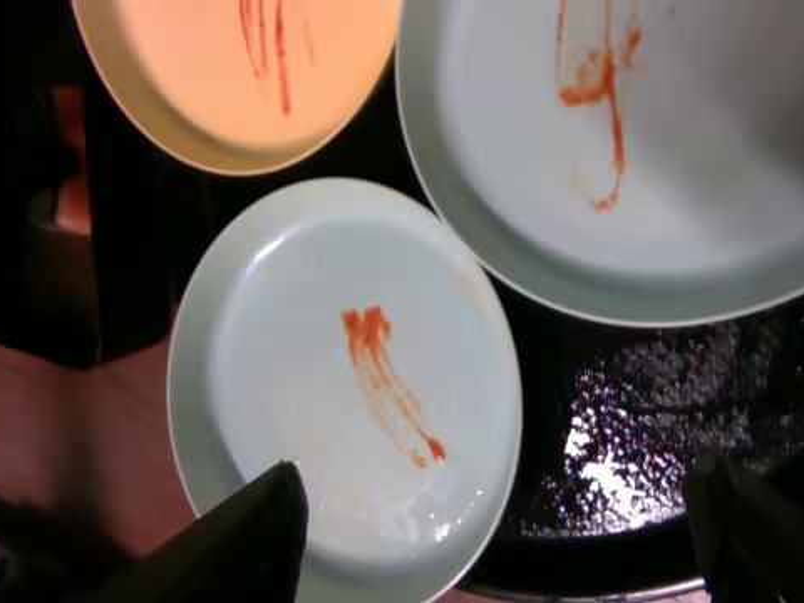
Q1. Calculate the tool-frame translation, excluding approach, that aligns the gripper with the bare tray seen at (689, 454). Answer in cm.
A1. To center the bare tray seen at (689, 454) on the tool axis, the gripper moves 7.1 centimeters right and 5.6 centimeters down.

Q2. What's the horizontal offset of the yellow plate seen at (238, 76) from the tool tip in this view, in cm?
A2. For the yellow plate seen at (238, 76): 11.8 centimeters left.

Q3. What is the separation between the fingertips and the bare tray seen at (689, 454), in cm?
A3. 12.0 centimeters.

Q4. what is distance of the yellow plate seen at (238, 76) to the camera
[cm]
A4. That's 25.9 centimeters.

